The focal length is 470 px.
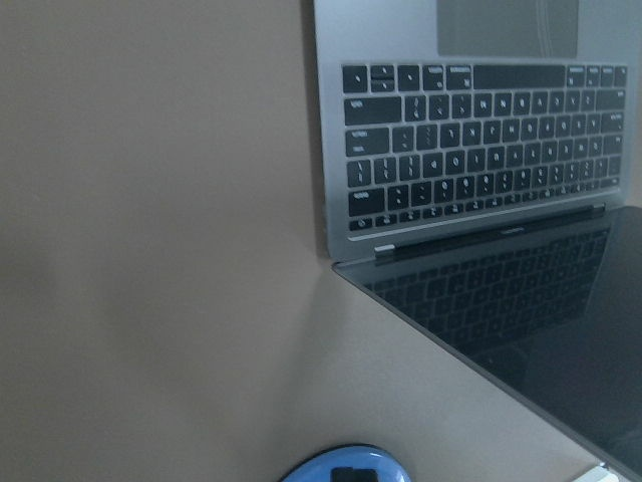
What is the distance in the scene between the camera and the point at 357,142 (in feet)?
0.928

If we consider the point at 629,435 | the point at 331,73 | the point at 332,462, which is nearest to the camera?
the point at 629,435

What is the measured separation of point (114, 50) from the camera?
0.731 feet

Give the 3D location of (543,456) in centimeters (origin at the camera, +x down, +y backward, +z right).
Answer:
(20.4, -44.6, 21.2)

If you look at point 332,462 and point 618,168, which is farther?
point 618,168

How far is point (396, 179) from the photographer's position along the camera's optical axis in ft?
0.986

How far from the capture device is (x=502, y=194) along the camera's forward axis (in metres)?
0.346

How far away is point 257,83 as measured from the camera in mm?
256

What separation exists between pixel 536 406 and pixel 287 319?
0.163 metres

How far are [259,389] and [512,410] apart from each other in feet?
0.801

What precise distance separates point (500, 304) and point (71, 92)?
231mm

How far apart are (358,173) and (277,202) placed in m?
0.054

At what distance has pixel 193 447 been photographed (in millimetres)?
279

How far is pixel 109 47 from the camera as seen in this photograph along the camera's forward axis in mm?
222

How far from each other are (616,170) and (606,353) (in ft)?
0.918

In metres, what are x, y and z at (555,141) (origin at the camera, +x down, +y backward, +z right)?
(-0.080, -0.361, 0.181)

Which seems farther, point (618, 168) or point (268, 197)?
point (618, 168)

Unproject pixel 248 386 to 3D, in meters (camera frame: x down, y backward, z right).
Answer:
(0.088, -0.288, -0.045)

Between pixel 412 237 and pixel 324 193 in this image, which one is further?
pixel 412 237

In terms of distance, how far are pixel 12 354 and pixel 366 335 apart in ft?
0.676

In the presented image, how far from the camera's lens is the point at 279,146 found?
0.269 m

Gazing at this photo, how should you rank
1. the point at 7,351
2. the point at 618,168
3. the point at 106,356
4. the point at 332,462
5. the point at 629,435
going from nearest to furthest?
the point at 629,435 → the point at 7,351 → the point at 106,356 → the point at 332,462 → the point at 618,168

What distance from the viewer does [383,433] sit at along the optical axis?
0.347 meters
